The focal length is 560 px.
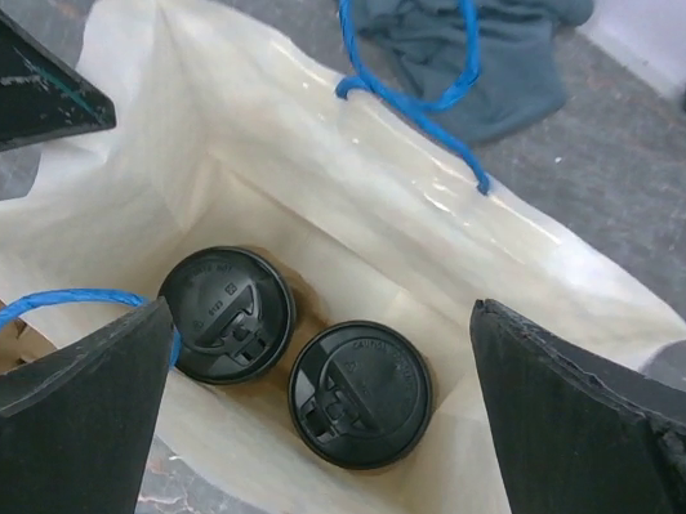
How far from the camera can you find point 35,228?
0.242m

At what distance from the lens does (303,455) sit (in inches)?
12.73

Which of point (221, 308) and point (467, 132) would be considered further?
point (467, 132)

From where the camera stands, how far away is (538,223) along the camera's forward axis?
0.826ft

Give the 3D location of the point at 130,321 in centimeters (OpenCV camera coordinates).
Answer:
(-4.7, 1.4, 12.2)

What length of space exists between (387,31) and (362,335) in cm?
31.1

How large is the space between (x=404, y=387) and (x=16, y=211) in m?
0.227

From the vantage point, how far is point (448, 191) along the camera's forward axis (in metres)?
0.271

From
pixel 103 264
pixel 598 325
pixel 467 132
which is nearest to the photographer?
pixel 598 325

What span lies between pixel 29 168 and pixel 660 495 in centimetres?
55.2

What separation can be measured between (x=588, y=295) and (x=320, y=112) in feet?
0.497

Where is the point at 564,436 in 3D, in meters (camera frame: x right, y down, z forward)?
(0.037, 0.030, 0.093)

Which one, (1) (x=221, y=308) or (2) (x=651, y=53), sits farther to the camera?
(2) (x=651, y=53)

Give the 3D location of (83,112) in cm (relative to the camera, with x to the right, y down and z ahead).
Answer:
(-10.9, -6.0, 22.8)

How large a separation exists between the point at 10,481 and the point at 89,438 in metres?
0.024

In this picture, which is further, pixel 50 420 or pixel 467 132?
pixel 467 132

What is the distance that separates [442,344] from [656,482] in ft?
1.367

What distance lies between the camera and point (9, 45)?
0.653 feet

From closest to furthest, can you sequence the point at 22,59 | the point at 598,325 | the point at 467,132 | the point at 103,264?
the point at 22,59
the point at 598,325
the point at 103,264
the point at 467,132

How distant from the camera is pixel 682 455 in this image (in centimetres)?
6.3

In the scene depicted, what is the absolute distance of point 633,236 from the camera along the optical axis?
0.516 m

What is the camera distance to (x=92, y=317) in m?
0.240

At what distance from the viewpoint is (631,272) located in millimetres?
509
